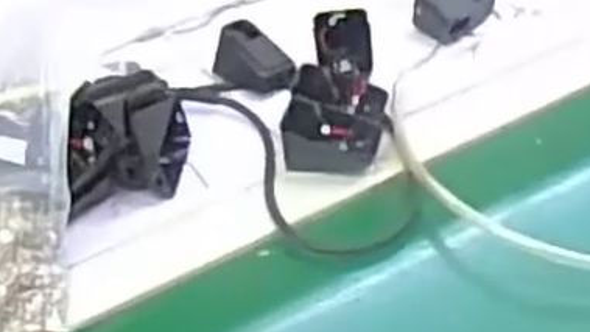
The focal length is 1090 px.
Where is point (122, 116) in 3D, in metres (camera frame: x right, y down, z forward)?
(-0.123, -0.036, 0.771)

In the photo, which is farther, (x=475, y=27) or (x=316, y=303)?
(x=475, y=27)

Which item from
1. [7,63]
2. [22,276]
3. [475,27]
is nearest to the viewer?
[22,276]

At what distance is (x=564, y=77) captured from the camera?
815mm

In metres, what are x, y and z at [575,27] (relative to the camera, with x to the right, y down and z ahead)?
(0.226, -0.112, 0.889)

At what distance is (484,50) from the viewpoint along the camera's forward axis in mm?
863

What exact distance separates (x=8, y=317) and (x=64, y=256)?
0.055m

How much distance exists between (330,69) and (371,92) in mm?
40

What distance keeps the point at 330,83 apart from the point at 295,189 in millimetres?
100

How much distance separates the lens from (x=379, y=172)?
75.2 cm

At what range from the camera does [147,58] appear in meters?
0.884

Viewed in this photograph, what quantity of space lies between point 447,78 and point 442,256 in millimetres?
157

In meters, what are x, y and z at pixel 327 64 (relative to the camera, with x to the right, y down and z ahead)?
(0.025, -0.077, 0.827)

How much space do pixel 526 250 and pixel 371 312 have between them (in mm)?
110

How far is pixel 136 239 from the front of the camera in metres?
0.721

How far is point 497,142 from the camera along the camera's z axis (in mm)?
777

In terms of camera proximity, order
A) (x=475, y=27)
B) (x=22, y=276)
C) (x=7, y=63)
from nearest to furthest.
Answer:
(x=22, y=276) → (x=7, y=63) → (x=475, y=27)

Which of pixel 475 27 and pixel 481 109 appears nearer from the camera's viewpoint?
pixel 481 109

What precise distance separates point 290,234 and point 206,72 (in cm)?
20.5

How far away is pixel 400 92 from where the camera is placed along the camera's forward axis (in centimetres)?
80.7

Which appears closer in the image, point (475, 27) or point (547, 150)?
point (547, 150)

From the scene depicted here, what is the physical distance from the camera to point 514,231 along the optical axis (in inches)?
29.05

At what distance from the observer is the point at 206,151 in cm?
78.8
